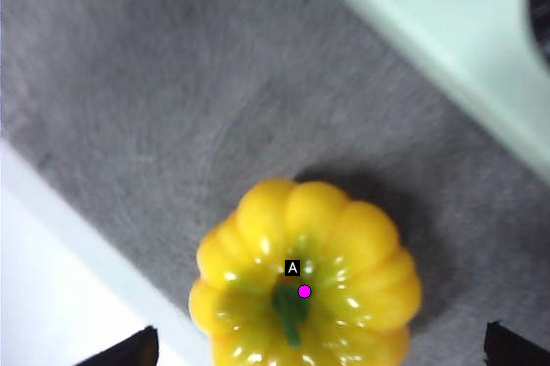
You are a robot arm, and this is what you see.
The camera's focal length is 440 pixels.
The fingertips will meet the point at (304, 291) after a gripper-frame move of 6 millimetres left, 2 millimetres up and 23 millimetres forward.
